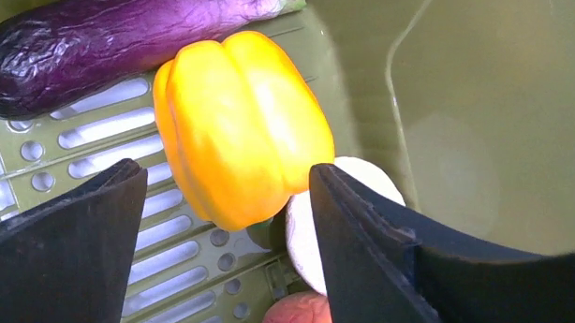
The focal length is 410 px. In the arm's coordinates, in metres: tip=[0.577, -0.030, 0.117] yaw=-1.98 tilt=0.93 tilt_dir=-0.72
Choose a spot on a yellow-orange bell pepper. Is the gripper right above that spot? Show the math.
Yellow-orange bell pepper: at (245, 133)
Where the gripper would land: (218, 165)
Gap right in the image ~ 0.010 m
Gap up in the image ~ 0.012 m
Image right, in the arm's axes = (cos(yaw), sin(yaw)) = (cos(-1.98), sin(-1.98)) = (-0.398, -0.917)
Image up, in the arm's axes = (-sin(yaw), cos(yaw)) = (0.917, -0.398)
Move = gap right * image right + gap up * image up = 0.010 * (-0.398, -0.917) + 0.012 * (0.917, -0.398) = (0.007, -0.014) m
Goal = tip + move = (0.577, -0.030) + (0.007, -0.014) = (0.584, -0.044) m
Length of the move = sqrt(0.007**2 + (-0.014)**2) = 0.016 m
Lined up (within 0.02 m)? 0.016 < 0.02, so yes
